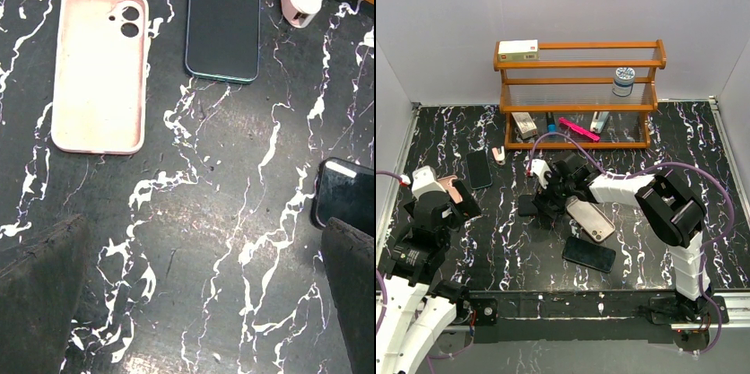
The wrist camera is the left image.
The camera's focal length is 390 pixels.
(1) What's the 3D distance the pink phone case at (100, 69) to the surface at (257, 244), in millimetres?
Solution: 208
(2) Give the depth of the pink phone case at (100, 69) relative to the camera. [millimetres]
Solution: 345
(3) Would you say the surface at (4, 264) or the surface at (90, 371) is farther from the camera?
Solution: surface at (90, 371)
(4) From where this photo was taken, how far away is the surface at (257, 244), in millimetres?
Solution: 346
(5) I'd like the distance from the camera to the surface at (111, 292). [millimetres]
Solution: 319
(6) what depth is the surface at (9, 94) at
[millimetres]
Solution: 331
